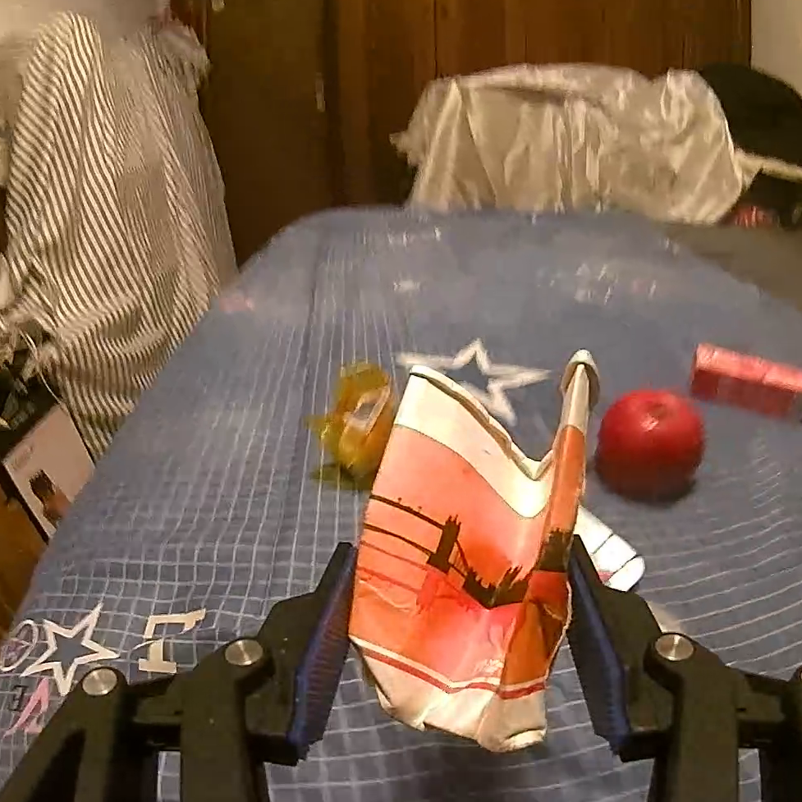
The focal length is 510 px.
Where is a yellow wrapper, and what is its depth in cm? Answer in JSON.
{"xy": [358, 417], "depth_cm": 33.0}
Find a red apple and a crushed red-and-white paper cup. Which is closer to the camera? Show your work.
Red apple: pixel (649, 443), depth ≈ 31.5 cm
Crushed red-and-white paper cup: pixel (473, 548), depth ≈ 10.9 cm
Comparison: 10.9 < 31.5
Answer: crushed red-and-white paper cup
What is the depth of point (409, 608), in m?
0.101
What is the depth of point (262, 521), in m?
0.297
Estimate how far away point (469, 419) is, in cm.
11.8
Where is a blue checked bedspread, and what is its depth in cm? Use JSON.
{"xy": [210, 483], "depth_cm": 32.6}
